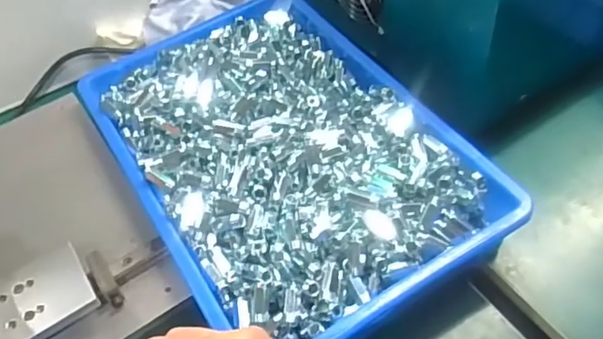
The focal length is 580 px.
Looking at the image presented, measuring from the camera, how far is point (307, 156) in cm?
47.5

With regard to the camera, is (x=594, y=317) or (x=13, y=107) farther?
(x=13, y=107)

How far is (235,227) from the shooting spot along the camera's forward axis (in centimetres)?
44.8

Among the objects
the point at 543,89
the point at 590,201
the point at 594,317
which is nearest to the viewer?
the point at 594,317

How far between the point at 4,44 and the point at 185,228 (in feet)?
1.03

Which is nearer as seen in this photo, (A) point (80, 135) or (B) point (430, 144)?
(B) point (430, 144)

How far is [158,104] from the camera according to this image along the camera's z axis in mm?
514

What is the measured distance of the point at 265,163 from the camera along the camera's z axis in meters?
0.47

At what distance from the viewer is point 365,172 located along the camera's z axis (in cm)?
46.5

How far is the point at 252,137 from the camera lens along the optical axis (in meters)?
0.49

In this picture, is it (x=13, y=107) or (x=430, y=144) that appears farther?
(x=13, y=107)

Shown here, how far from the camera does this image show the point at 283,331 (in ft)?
1.33

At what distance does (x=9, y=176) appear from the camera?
552 mm

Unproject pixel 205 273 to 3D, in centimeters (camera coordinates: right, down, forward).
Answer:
(-7.0, 7.5, 42.3)

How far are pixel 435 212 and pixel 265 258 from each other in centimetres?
12.9

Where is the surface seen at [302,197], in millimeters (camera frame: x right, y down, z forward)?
(1, 22, 457)

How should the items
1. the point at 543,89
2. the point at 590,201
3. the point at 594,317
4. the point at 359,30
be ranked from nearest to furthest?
the point at 594,317 < the point at 590,201 < the point at 543,89 < the point at 359,30

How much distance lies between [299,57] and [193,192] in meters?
0.17

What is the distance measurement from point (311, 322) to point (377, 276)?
0.06 metres

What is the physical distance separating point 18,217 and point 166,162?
0.15 m

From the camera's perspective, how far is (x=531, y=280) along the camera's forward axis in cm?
45.7

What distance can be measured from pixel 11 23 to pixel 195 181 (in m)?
0.29

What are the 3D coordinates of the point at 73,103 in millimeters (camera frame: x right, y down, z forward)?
(-237, -69, 603)
